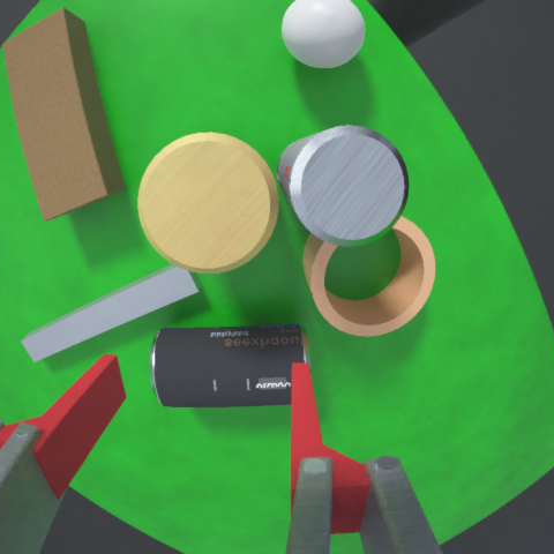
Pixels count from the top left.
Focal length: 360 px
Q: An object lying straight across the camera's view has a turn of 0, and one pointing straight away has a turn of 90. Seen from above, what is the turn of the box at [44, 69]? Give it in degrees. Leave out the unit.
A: 75
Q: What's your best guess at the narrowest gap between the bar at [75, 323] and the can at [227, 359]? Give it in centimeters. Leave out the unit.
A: 1.6
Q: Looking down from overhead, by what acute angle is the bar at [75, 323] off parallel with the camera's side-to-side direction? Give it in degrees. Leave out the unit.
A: 22
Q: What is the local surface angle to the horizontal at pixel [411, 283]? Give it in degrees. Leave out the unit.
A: 90
